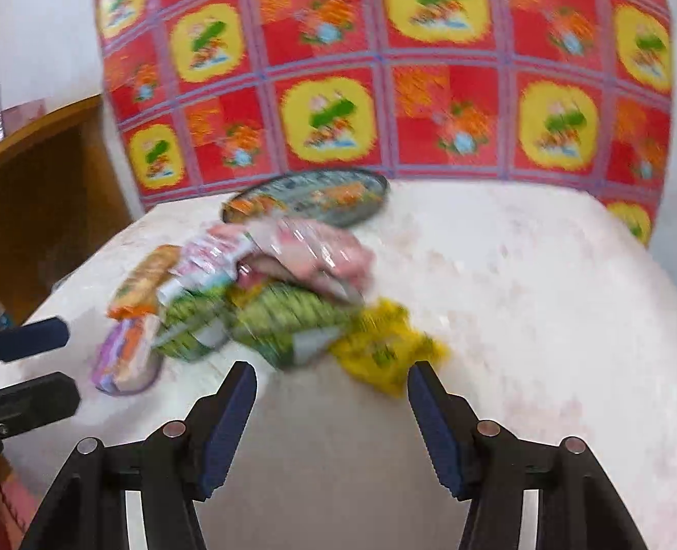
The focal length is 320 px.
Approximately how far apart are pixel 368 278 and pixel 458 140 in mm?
238

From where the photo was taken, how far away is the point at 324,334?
0.136m

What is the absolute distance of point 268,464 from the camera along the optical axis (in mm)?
112

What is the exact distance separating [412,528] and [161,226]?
40.8 centimetres

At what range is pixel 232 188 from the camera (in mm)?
437

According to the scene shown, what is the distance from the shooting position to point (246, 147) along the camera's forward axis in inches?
15.57

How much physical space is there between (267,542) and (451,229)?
249 mm

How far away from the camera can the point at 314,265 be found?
15.3cm

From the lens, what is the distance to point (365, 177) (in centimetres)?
34.7

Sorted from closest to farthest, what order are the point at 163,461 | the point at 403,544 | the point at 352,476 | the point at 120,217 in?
1. the point at 163,461
2. the point at 403,544
3. the point at 352,476
4. the point at 120,217

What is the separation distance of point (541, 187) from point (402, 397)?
0.320 m

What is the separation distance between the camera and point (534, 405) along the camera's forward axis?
0.375 feet

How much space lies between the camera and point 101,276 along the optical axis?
27.5 cm

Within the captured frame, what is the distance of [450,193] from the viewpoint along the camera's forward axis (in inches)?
12.40

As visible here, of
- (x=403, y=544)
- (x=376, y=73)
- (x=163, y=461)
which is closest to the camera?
(x=163, y=461)

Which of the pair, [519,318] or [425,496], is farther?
[519,318]

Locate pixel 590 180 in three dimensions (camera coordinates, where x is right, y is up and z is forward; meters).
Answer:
(0.333, 0.128, 0.304)

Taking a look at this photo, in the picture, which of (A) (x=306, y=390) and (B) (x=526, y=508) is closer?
(B) (x=526, y=508)

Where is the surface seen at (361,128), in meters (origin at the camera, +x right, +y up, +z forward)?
(0.029, 0.178, 0.353)

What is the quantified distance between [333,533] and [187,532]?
2.69 inches

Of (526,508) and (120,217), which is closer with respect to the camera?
(526,508)

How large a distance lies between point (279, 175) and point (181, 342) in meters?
0.285

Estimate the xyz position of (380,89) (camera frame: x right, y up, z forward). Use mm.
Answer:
(49, 215, 319)
